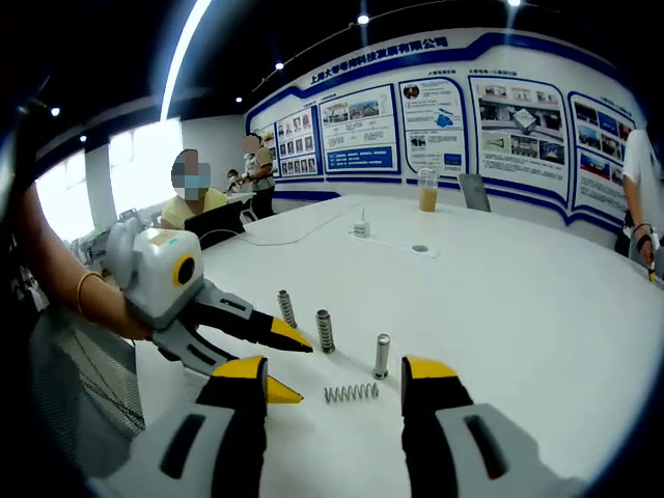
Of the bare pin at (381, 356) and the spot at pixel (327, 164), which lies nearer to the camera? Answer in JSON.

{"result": "bare pin at (381, 356)"}

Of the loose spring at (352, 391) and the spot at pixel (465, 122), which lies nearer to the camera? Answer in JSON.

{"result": "loose spring at (352, 391)"}

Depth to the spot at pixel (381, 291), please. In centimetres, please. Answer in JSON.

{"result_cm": 35.2}

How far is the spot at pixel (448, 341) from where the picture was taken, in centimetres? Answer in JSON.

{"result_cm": 23.0}

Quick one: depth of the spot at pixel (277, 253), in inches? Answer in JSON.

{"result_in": 21.2}

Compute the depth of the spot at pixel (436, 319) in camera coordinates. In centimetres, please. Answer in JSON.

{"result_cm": 27.2}

